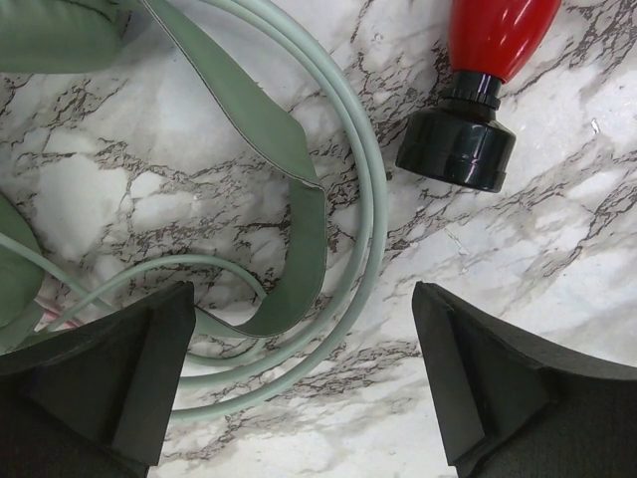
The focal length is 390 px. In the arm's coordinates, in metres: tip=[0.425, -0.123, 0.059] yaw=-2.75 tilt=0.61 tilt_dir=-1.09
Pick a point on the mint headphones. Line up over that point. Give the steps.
Mint headphones: pixel (47, 35)
Going straight down, the gripper lands at: (306, 285)
Offset right in the image ≈ -0.073 m
Offset up in the image ≈ 0.086 m
Image right, in the arm's axes = (cos(yaw), sin(yaw)) = (cos(-2.75), sin(-2.75)) = (-0.924, -0.382)
Image up, in the arm's axes = (-sin(yaw), cos(yaw)) = (0.382, -0.924)
Move = offset right · image right + offset up · image up = -0.073 · (-0.924, -0.382) + 0.086 · (0.382, -0.924) = (0.100, -0.052) m
Goal = tip + move = (0.425, -0.123) + (0.100, -0.052) = (0.525, -0.175) m
Distance to move = √(0.100² + (-0.052)²) = 0.113 m
Already lined up (within 0.02 m)? 0.113 ≥ 0.02, so no
